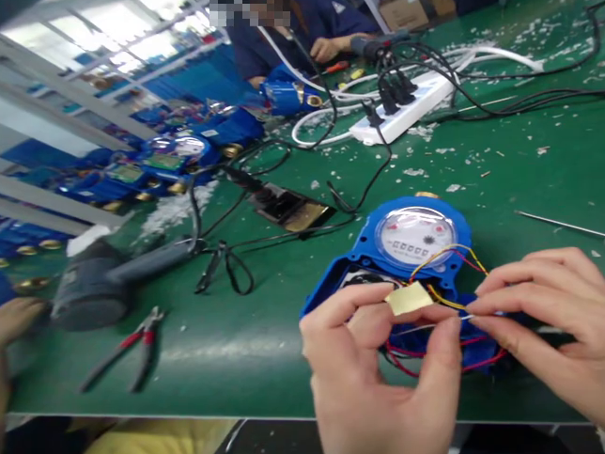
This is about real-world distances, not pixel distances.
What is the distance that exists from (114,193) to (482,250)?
2.936ft

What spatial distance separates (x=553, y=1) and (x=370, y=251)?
93.2 cm

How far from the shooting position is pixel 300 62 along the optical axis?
3.527ft

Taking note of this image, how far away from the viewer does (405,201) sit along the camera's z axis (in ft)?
0.73

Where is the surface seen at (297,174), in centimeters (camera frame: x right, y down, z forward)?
(-0.9, -13.1, 60.1)

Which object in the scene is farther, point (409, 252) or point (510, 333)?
point (409, 252)

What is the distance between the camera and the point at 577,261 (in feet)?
0.43

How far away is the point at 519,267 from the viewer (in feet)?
0.46

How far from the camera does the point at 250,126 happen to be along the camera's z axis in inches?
32.29

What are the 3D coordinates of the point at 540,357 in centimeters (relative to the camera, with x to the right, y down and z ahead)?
(11.0, 8.6, 12.4)

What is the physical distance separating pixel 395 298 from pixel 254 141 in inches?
32.66

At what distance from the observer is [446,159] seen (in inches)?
14.51

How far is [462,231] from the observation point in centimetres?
20.7

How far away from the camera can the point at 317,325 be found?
13.9 centimetres

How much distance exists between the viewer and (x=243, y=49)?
43.64 inches

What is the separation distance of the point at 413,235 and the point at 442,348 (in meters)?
0.11

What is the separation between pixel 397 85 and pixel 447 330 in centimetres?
51.2

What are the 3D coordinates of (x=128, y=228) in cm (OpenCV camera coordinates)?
(-38.5, -0.6, 94.8)

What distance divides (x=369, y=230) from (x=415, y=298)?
0.09 m
